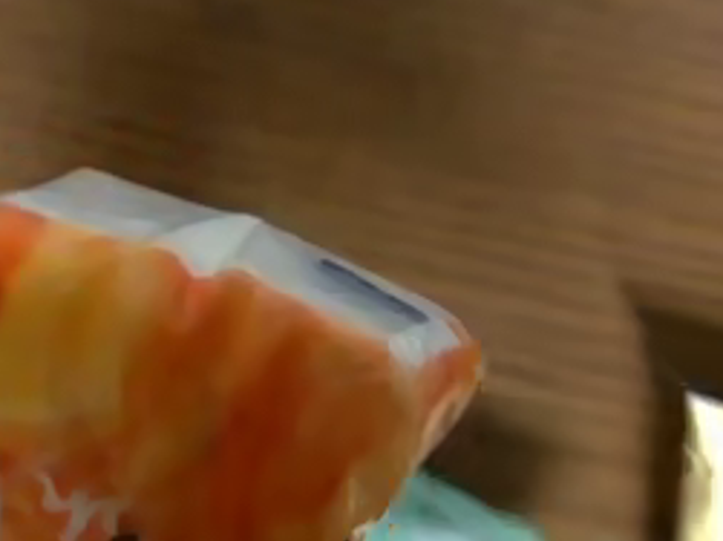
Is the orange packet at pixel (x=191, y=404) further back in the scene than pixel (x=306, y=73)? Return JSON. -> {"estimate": false}
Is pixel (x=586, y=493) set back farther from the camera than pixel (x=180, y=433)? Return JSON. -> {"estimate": true}
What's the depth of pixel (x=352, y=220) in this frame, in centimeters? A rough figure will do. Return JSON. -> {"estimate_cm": 21}
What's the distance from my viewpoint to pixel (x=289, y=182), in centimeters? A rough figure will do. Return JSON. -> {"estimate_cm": 20}
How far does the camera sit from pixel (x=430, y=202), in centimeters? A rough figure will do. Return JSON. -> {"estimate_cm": 21}
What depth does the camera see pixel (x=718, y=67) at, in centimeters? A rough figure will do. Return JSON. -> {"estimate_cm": 23}
